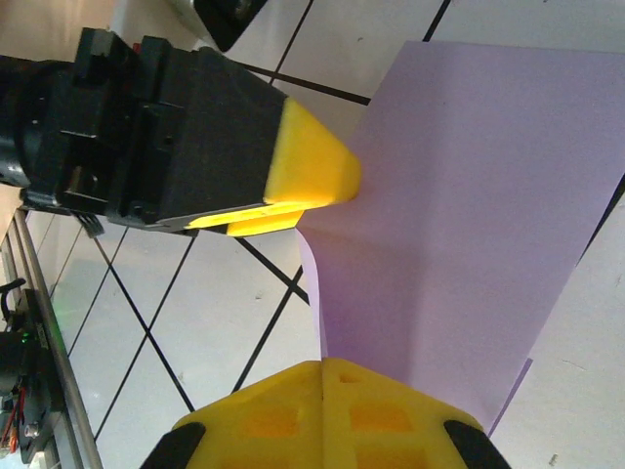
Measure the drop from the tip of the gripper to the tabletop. 6.9 centimetres
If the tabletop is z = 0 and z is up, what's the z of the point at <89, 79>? 11.3 centimetres
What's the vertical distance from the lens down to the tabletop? 14.8 centimetres
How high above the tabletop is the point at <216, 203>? 8.0 centimetres
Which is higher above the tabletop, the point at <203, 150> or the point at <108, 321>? the point at <203, 150>
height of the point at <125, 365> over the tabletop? 0.0 centimetres
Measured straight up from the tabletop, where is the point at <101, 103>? 11.0 centimetres
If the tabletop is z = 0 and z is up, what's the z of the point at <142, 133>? 9.4 centimetres
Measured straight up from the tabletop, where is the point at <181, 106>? 9.0 centimetres
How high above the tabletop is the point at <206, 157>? 8.4 centimetres
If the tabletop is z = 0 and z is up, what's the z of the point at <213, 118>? 8.5 centimetres
